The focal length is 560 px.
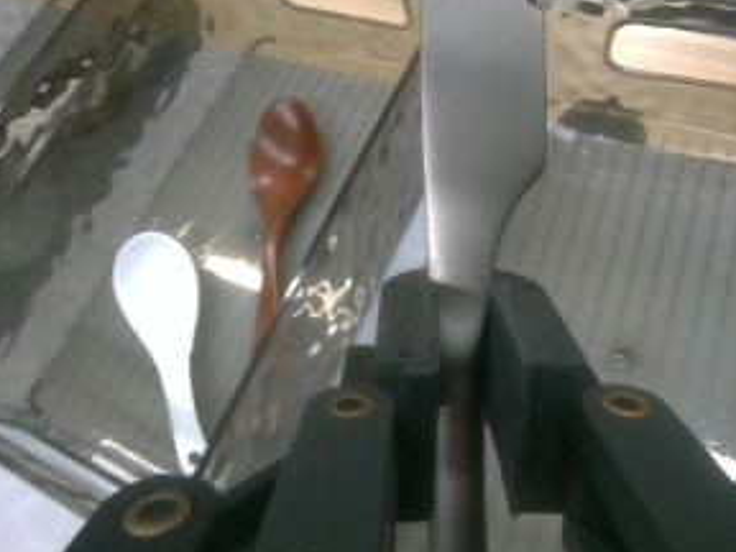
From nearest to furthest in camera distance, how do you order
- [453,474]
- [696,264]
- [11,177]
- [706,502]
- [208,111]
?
[706,502] < [453,474] < [696,264] < [11,177] < [208,111]

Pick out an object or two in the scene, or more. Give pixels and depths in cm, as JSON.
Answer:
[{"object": "knife", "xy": [479, 146], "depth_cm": 8.2}]

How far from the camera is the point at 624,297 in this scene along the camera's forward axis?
0.24 m

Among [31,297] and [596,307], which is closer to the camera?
[596,307]

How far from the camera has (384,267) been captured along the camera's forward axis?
0.893ft

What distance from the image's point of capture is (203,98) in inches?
13.72

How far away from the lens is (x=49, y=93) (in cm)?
29.4

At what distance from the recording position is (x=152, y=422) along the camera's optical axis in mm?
279

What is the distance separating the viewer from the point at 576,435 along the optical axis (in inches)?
2.64

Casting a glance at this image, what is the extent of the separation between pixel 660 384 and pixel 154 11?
13.08 inches

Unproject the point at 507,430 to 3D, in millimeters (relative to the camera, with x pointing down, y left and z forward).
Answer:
(22, -20, 77)

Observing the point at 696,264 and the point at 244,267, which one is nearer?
the point at 696,264

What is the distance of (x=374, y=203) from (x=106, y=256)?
169mm

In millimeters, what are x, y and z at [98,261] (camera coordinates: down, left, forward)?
(-8, 148, 317)

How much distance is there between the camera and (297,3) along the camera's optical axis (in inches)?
12.50

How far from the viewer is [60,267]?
30.5 cm

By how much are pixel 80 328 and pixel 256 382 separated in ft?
0.53

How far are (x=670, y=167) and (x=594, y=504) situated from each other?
247mm
